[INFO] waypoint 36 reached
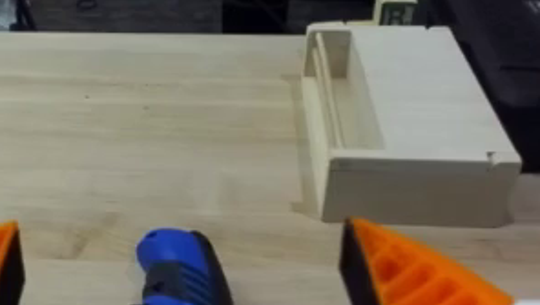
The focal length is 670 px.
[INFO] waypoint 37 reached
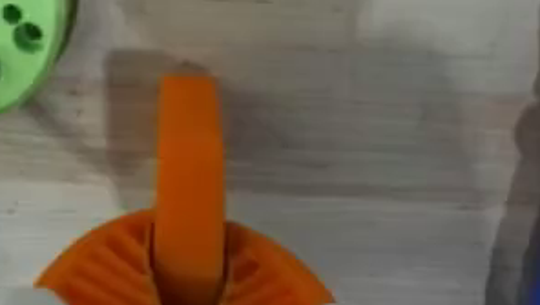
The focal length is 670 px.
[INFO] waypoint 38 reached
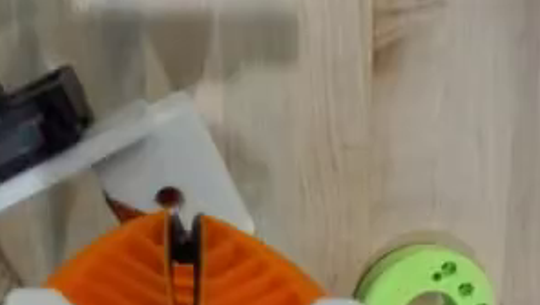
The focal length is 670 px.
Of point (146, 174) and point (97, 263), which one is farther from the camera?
point (146, 174)
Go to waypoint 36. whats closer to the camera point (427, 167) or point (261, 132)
point (427, 167)
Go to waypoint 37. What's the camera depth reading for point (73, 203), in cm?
26.0
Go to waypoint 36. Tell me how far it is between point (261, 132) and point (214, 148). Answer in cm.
4.3
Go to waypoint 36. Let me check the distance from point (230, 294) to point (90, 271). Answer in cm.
9.1
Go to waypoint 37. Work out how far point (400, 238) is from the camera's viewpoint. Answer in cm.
28.3
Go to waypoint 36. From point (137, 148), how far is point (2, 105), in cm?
13.2
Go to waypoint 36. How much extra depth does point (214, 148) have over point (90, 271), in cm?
11.3
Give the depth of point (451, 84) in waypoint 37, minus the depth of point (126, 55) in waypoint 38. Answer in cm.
-13.4
